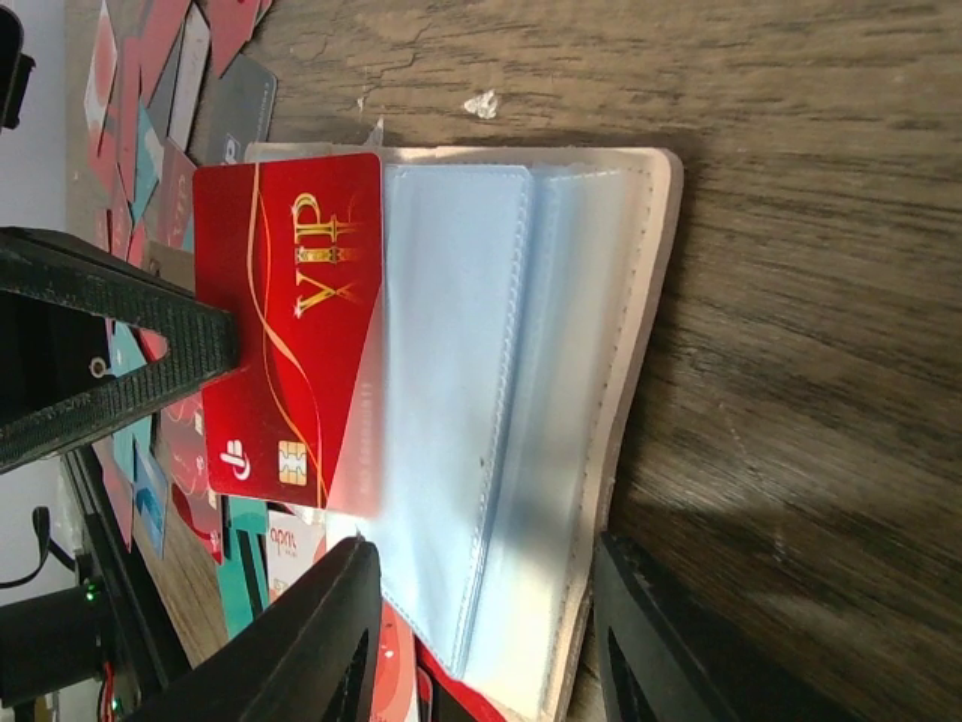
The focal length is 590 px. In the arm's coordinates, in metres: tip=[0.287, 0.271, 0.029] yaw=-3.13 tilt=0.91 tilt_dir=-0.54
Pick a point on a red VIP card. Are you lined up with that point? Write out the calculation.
Red VIP card: at (289, 232)
Going straight down, the gripper lands at: (533, 557)
Gap right in the image ~ -0.064 m
Gap up in the image ~ 0.064 m
Image right, in the arm's axes = (cos(yaw), sin(yaw)) = (cos(-3.13), sin(-3.13)) = (-1.000, -0.012)
Image up, in the arm's axes = (-sin(yaw), cos(yaw)) = (0.012, -1.000)
Move = gap right * image right + gap up * image up = -0.064 * (-1.000, -0.012) + 0.064 * (0.012, -1.000) = (0.065, -0.063) m
Goal = tip + move = (0.287, 0.271) + (0.065, -0.063) = (0.352, 0.208) m
Distance to move = sqrt(0.065**2 + (-0.063)**2) = 0.091 m
Lined up (within 0.02 m)? 0.091 >= 0.02, so no
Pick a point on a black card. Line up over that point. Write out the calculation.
Black card: at (245, 91)
Going straight down, the gripper lands at: (533, 557)
Gap right in the image ~ -0.140 m
Gap up in the image ~ 0.128 m
Image right, in the arm's axes = (cos(yaw), sin(yaw)) = (cos(-3.13), sin(-3.13)) = (-1.000, -0.012)
Image up, in the arm's axes = (-sin(yaw), cos(yaw)) = (0.012, -1.000)
Move = gap right * image right + gap up * image up = -0.140 * (-1.000, -0.012) + 0.128 * (0.012, -1.000) = (0.142, -0.126) m
Goal = tip + move = (0.287, 0.271) + (0.142, -0.126) = (0.429, 0.145) m
Distance to move = sqrt(0.142**2 + (-0.126)**2) = 0.190 m
Lined up before the move (within 0.02 m)? 0.190 >= 0.02, so no
